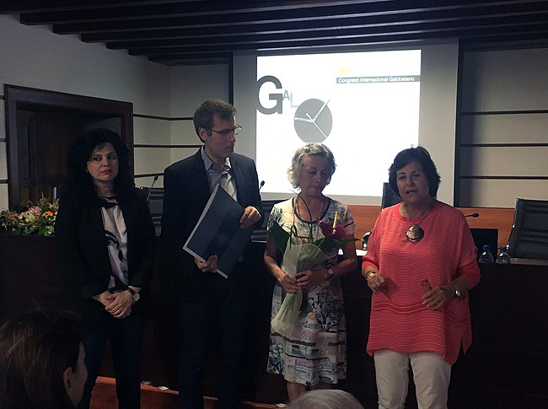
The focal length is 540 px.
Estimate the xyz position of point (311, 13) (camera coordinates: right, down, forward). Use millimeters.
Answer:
(303, -1538, 4387)

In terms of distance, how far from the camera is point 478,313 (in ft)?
7.84

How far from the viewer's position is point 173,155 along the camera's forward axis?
7188 mm

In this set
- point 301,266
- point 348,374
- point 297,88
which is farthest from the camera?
point 297,88

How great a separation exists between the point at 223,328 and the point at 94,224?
2.37 ft

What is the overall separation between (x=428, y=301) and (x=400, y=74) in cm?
414

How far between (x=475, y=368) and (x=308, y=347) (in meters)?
0.79

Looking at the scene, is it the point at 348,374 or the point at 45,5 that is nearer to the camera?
the point at 348,374

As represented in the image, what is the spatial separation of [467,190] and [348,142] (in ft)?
4.80

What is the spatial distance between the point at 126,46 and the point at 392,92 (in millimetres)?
2825

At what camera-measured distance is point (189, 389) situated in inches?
94.7

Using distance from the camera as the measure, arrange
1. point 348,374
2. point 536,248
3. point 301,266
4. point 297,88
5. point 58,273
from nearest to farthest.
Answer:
point 301,266, point 348,374, point 58,273, point 536,248, point 297,88

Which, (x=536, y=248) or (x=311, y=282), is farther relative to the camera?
(x=536, y=248)

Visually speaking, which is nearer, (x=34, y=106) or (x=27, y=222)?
(x=27, y=222)

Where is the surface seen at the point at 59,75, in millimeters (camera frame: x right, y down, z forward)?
(-2010, -1208, 5090)

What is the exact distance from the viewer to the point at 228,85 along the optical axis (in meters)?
6.38

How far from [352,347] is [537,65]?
4501 millimetres

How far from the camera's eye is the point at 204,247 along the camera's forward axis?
2.24 metres

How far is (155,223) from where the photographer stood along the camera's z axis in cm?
457

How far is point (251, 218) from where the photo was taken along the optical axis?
233cm

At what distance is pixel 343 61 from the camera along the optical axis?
5.82m

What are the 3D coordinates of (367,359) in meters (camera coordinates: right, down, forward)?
(0.43, 0.72, 2.51)

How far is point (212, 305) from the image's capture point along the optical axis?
2371mm
